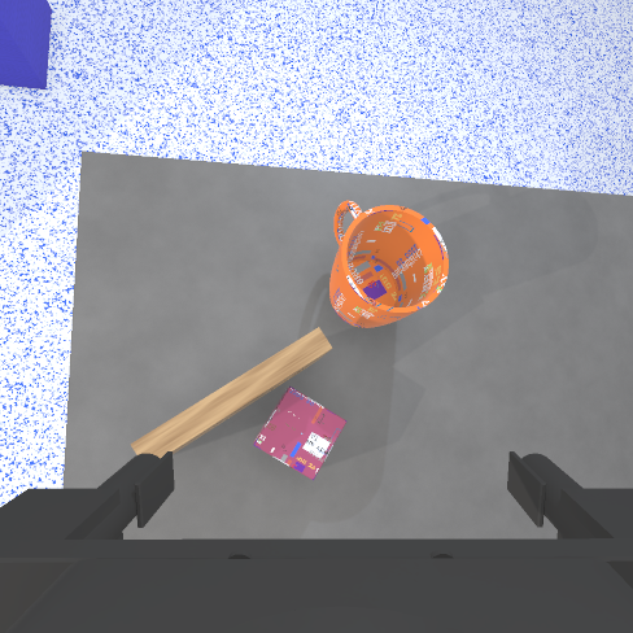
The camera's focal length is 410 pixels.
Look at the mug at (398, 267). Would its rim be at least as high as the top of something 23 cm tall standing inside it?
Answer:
no
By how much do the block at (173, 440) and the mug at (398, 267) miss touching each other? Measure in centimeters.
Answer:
~4 cm
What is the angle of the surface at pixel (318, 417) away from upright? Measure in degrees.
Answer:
~90°
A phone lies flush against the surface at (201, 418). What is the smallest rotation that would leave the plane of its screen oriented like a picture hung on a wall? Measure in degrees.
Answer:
~90°
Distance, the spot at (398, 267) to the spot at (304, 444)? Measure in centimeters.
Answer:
~21 cm
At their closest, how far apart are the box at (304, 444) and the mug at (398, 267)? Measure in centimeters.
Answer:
~9 cm
